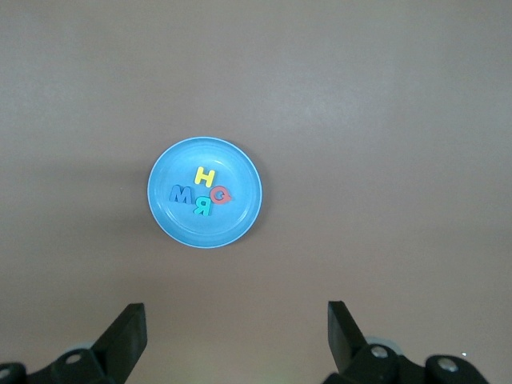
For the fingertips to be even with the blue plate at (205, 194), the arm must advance 39.4 cm.
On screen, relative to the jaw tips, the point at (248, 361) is lower.
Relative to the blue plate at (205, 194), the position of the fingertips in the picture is lower.
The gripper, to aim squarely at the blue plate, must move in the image up.
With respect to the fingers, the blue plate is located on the left.
